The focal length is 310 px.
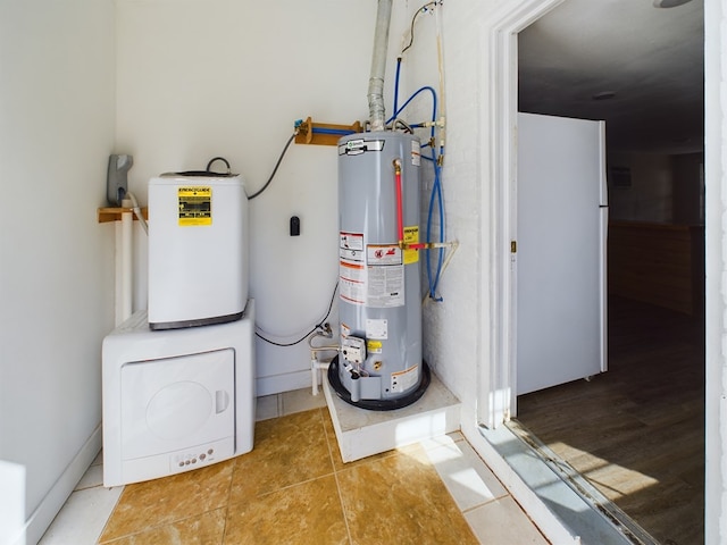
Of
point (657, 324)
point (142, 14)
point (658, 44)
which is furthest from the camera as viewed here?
point (657, 324)

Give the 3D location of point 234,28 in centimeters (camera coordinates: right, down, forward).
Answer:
(-80, -151, 195)

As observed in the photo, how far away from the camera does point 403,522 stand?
124 cm

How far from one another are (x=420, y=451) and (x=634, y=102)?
4.16 meters

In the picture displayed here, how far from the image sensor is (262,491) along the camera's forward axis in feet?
4.55

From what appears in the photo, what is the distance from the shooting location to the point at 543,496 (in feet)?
4.00

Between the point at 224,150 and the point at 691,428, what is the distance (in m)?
3.07

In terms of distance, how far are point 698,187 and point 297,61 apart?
822cm

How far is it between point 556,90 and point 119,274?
383cm

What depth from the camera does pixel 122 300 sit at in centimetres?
180

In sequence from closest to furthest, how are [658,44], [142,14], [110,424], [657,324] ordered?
[110,424] < [142,14] < [658,44] < [657,324]

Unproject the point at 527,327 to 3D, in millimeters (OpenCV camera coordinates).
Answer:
(1010, 339, 1934)

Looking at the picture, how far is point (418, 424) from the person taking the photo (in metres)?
1.67

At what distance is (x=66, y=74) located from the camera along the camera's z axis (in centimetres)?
138

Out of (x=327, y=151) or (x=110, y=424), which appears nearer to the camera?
(x=110, y=424)

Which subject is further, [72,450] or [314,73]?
[314,73]

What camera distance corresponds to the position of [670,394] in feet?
6.46

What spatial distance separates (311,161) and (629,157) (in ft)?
24.1

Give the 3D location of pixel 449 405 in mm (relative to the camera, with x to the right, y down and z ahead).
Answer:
(472, 734, 1729)

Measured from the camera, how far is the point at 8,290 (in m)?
1.10

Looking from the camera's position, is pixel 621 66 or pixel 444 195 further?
pixel 621 66

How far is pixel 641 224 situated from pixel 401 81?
3856 millimetres

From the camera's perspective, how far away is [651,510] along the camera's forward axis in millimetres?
1216
